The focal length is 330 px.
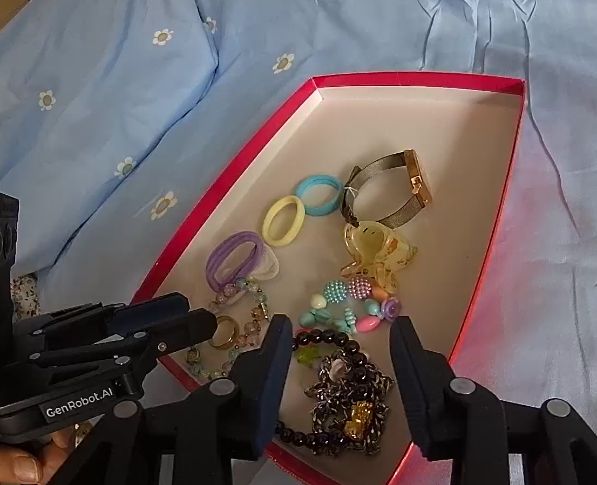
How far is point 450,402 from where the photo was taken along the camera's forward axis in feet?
0.225

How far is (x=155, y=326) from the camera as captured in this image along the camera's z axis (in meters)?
0.159

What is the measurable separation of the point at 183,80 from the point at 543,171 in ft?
2.249

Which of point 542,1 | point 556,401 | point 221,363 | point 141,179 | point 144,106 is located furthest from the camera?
point 144,106

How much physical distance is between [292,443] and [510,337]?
0.115 metres

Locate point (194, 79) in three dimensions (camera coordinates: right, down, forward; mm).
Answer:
(-236, -351, 638)

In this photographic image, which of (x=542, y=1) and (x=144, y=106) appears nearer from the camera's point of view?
(x=542, y=1)

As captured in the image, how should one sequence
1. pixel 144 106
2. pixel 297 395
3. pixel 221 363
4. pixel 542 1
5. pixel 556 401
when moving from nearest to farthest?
pixel 556 401, pixel 297 395, pixel 221 363, pixel 542 1, pixel 144 106

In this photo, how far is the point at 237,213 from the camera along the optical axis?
0.906ft

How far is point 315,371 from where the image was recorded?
0.164m

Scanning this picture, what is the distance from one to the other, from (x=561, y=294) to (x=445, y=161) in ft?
0.404

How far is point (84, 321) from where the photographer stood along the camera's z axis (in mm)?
176

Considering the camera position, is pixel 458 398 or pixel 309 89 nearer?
pixel 458 398

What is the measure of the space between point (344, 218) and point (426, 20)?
13.51 inches

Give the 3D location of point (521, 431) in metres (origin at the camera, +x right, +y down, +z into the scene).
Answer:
(0.052, 0.047, 0.057)

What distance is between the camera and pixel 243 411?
7.4 cm

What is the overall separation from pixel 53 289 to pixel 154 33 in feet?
1.926

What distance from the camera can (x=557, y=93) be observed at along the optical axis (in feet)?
0.671

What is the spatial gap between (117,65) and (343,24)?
0.507 metres

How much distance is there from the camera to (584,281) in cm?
11.9

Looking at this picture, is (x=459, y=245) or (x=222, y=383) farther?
(x=459, y=245)

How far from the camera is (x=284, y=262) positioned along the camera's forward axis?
220mm

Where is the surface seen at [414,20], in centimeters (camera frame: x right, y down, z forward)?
(14.8, -30.3, 35.8)
